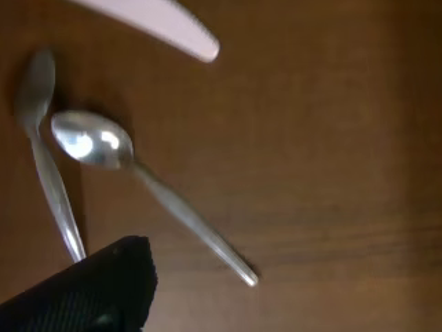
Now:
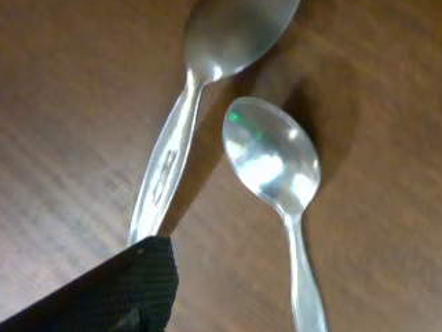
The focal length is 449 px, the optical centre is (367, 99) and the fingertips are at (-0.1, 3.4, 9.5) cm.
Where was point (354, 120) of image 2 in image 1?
[123, 102]
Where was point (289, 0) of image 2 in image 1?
[50, 71]
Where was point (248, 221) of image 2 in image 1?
[116, 189]
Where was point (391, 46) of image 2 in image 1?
[113, 57]
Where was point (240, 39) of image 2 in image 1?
[38, 100]
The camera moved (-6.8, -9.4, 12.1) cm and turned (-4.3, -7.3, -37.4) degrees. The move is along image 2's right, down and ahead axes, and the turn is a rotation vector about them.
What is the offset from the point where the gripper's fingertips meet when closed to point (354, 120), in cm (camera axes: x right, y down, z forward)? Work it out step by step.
Match in image 1: (123, 102)
Lens distortion: small
With the camera's turn undone = (123, 102) rotated by (4.3, 7.3, 37.4) degrees = (242, -54)
Shift in y = -54 − 120 = -174 px
Pixels from centre = -54 − 99 = -153 px
Depth = (focal length × move down − pixels from centre × move ahead) / shift = (449 × (-9.4) − (-153) × 12.1) / (-174) = (-4220.6 − (-1851.3)) / (-174) = -2369.3 / (-174) = 13.6 cm
Right of the camera = (x − centre x) × depth / focal length = (354 − 367) × 13.6 / 449 = -0.4 cm
Down from the camera = (y − centre y) × depth / focal length = (120 − 99) × 13.6 / 449 = 0.6 cm
Offset = (right, down, depth) − fingertips = (-0.4, 0.6, 13.6) − (-0.1, 3.4, 9.5) = (-0.3, -2.8, 4.1) cm
Is that point where the fingertips would close? no
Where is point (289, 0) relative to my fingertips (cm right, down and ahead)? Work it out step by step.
Match in image 1: (50, 71)
Lens distortion: small
With the camera's turn undone = (50, 71) rotated by (4.3, 7.3, 37.4) degrees = (206, -119)
Shift in y = -119 − 0 = -119 px
Pixels from centre = -119 − 99 = -218 px
Depth = (focal length × move down − pixels from centre × move ahead) / shift = (449 × (-9.4) − (-218) × 12.1) / (-119) = (-4220.6 − (-2637.8)) / (-119) = -1582.8 / (-119) = 13.3 cm
Right of the camera = (x − centre x) × depth / focal length = (289 − 367) × 13.3 / 449 = -2.3 cm
Down from the camera = (y − centre y) × depth / focal length = (0 − 99) × 13.3 / 449 = -2.9 cm
Offset = (right, down, depth) − fingertips = (-2.3, -2.9, 13.3) − (-0.1, 3.4, 9.5) = (-2.2, -6.3, 3.8) cm
Is that point where the fingertips would close? no
